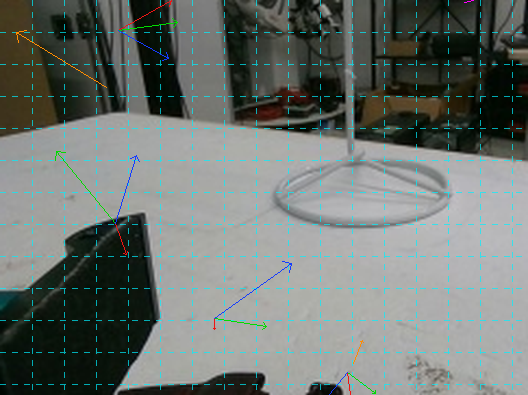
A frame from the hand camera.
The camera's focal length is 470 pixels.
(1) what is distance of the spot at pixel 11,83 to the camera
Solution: The camera is 1.93 meters from the spot at pixel 11,83.
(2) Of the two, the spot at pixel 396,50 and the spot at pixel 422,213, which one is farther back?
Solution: The spot at pixel 396,50 is the more distant one.
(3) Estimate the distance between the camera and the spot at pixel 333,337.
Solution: 0.21 meters.
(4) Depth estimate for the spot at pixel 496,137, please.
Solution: The camera is 2.70 meters from the spot at pixel 496,137.
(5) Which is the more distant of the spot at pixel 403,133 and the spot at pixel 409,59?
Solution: The farther one is the spot at pixel 409,59.
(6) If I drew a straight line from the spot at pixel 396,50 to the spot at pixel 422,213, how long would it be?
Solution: Approximately 3.16 meters.
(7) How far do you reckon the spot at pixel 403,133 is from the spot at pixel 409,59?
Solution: It's about 1.75 meters.
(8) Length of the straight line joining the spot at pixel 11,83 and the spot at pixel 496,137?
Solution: 2.47 meters
